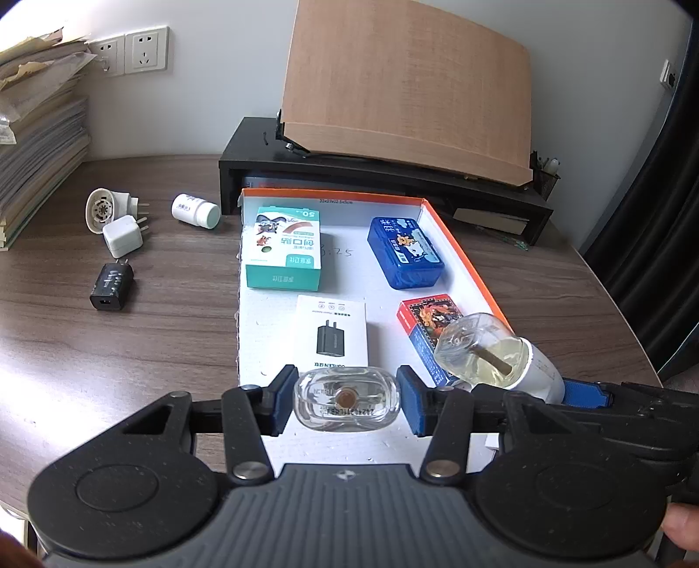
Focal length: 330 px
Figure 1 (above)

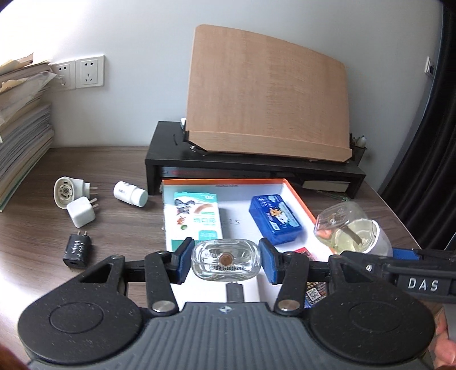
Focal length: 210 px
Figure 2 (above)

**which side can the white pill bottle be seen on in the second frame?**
Left

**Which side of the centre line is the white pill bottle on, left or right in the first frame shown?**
Left

